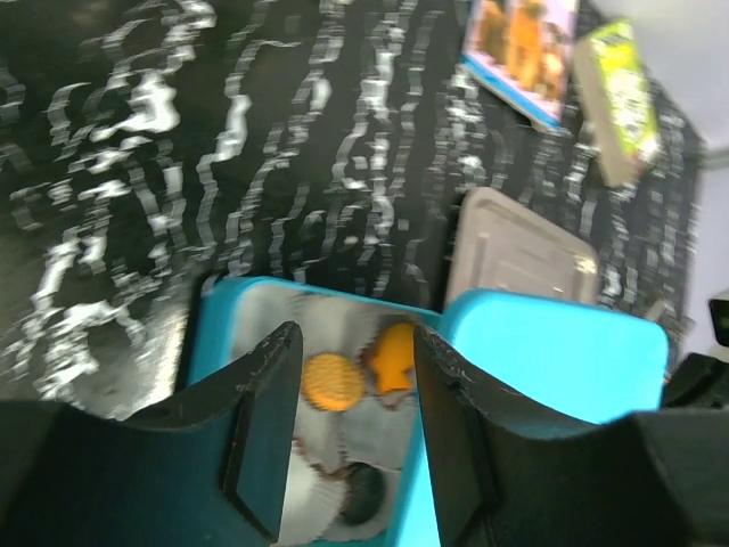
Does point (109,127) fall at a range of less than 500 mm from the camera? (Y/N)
Y

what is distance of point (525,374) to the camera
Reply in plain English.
That's 229 mm.

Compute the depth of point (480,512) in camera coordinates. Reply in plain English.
It's 73 mm away.

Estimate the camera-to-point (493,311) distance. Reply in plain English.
The camera is 211 mm from point (493,311).

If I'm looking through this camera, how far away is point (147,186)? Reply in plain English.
287 mm from the camera.

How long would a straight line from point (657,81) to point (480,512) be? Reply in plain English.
Around 861 mm, point to point.

